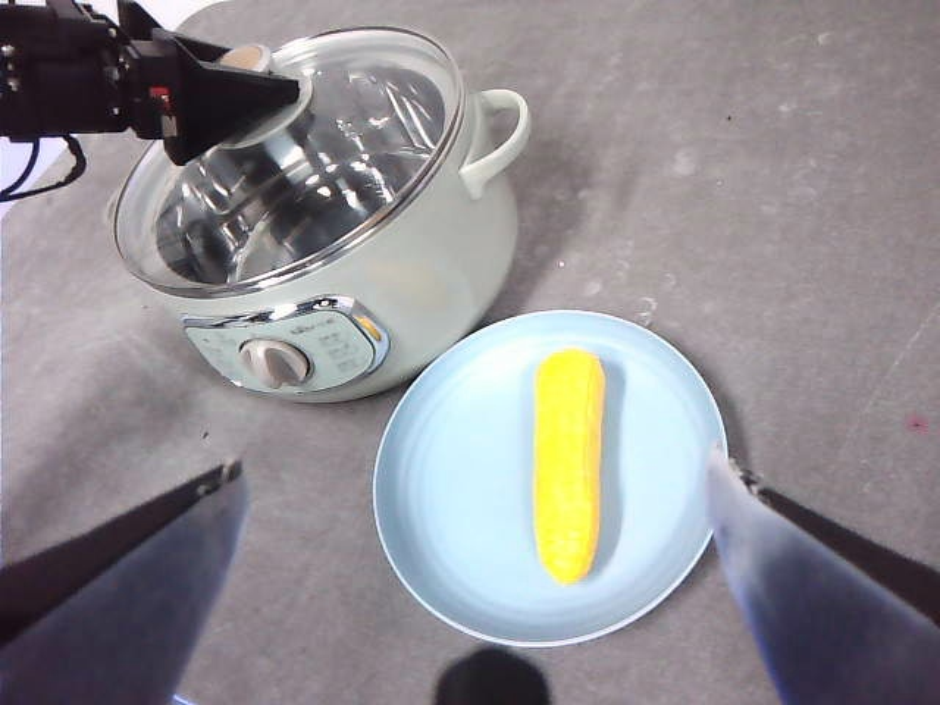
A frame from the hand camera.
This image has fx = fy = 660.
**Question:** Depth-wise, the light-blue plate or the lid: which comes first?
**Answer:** the light-blue plate

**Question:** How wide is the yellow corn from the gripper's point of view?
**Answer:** 0.03 m

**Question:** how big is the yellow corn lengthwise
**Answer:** 0.13 m

